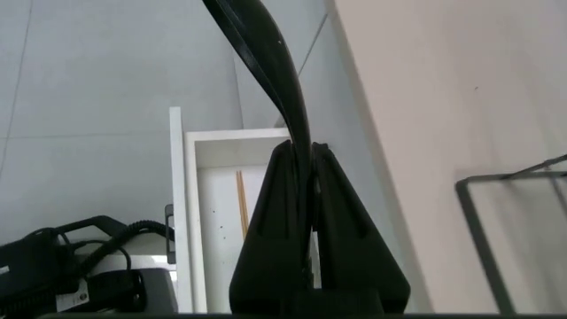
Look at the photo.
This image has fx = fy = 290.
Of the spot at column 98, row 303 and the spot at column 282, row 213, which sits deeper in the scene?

I think the spot at column 98, row 303.

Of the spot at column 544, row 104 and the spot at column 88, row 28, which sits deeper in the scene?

I think the spot at column 88, row 28.

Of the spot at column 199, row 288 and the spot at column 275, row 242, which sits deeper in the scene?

I think the spot at column 199, row 288.

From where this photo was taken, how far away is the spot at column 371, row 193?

29.6 cm, roughly.

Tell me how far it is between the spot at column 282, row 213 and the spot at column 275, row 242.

1.1 cm or so.

